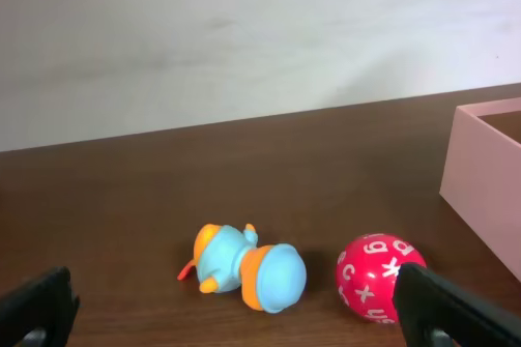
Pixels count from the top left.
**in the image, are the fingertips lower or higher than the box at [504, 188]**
Lower.

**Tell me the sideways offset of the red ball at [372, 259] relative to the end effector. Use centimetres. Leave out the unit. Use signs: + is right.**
9.3

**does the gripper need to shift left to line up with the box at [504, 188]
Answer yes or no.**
No.

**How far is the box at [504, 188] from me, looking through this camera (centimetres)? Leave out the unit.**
26.1

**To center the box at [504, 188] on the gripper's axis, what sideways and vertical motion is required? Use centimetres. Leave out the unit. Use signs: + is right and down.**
20.9, 6.0

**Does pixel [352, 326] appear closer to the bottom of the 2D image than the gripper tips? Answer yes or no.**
Yes.

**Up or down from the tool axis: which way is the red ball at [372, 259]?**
down

